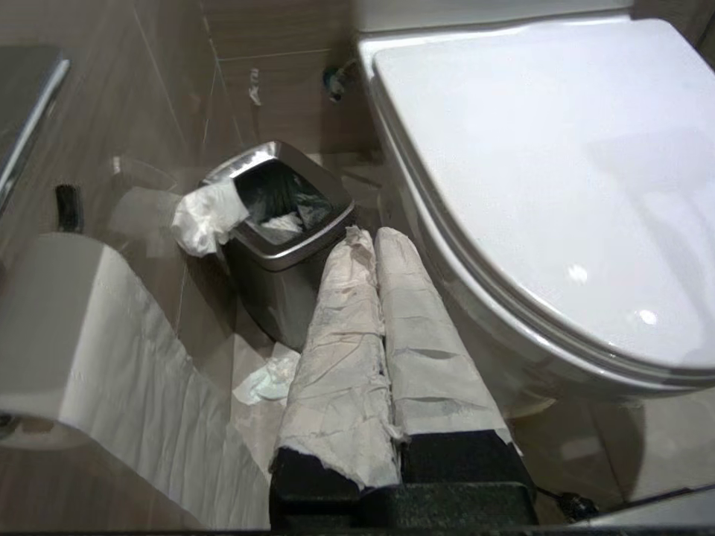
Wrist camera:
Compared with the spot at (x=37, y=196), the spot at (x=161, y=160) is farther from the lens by 29.4 cm.
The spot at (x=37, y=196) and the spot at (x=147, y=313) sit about 15.8 cm from each other.
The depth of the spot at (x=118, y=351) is 26.2 cm.
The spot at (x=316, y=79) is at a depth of 109.9 cm.
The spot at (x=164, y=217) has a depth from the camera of 64.7 cm.
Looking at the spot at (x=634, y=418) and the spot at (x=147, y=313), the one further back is the spot at (x=634, y=418).
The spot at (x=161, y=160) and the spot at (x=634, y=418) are 85.6 cm apart.
